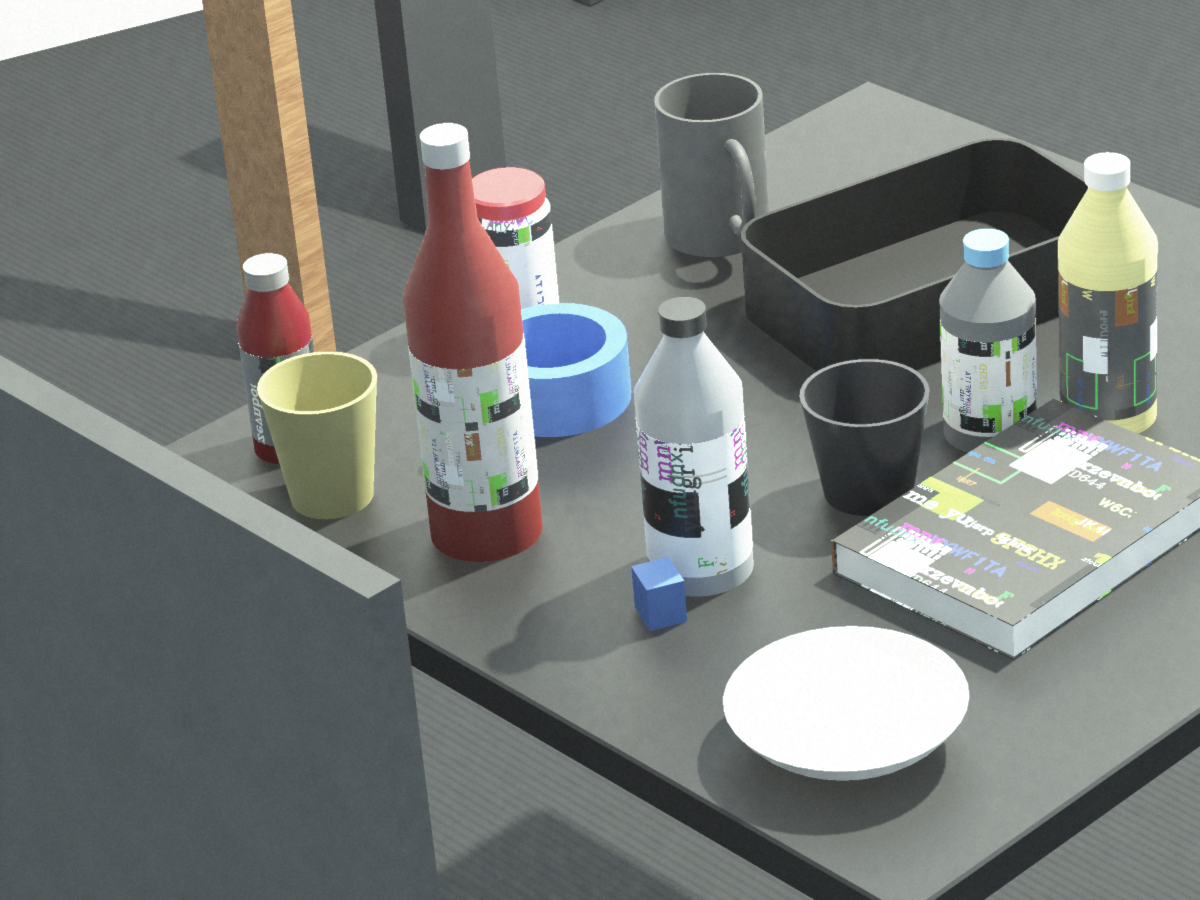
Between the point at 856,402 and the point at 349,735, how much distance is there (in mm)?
816

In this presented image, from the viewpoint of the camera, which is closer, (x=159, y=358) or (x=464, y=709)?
(x=464, y=709)

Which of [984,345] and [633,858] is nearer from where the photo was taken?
[984,345]

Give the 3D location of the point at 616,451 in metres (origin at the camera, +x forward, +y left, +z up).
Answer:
(2.619, -0.011, -0.001)

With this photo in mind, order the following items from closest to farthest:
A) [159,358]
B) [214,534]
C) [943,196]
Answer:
[214,534] < [943,196] < [159,358]

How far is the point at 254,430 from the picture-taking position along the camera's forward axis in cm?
263.6

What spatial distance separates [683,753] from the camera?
231.7 cm

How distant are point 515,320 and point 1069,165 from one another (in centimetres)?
65.4

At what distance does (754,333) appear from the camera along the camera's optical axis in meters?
2.742

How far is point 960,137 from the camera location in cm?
297.7

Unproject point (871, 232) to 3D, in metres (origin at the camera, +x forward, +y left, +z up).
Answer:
(2.816, -0.203, 0.163)

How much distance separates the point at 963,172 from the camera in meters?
2.837

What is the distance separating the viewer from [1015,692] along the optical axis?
2.345 m

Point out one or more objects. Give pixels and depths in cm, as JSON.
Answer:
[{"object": "mug", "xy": [710, 161], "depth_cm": 280.0}]

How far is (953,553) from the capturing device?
243.2 centimetres

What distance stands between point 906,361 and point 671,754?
46.8cm

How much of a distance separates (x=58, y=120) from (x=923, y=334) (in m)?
2.244

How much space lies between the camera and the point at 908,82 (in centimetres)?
461.1
